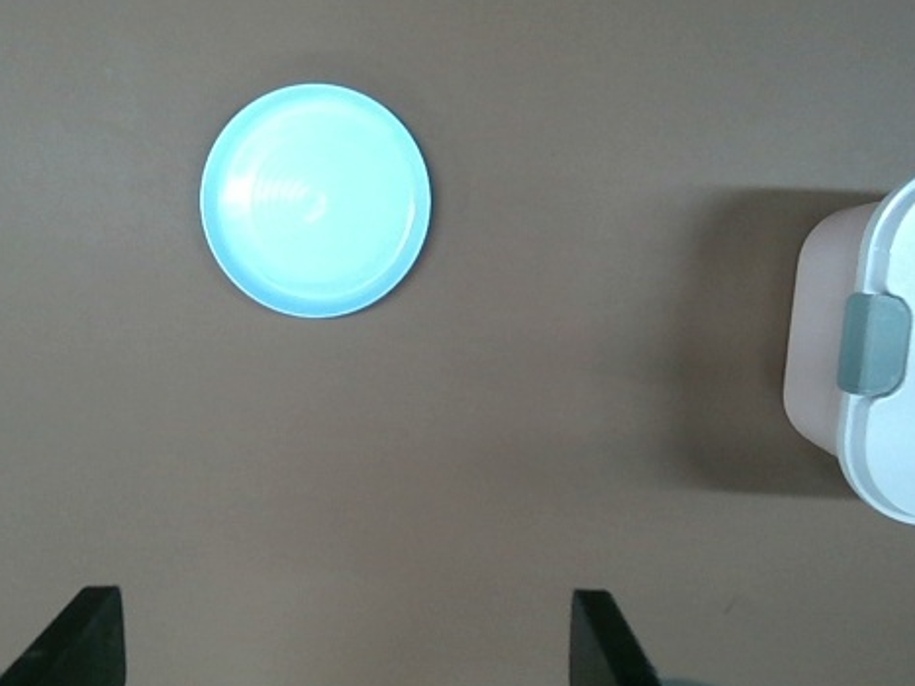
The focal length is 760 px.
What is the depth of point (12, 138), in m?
0.625
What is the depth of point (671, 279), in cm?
62.9
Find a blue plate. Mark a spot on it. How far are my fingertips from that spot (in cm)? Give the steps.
Where the fingertips would meet: pixel (346, 632), depth ≈ 16.4 cm
Blue plate: pixel (314, 200), depth ≈ 61.9 cm
Forward = object depth - fingertip depth = 61.9 - 16.4 = 45.5 cm
Right of the fingertips ≈ -5.4 cm
Down from the fingertips ≈ -18.0 cm
Distance = √(forward² + right² + down²) = √(45.5² + (-5.4)² + (-18.0)²) = 49.2 cm
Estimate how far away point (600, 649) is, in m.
0.126
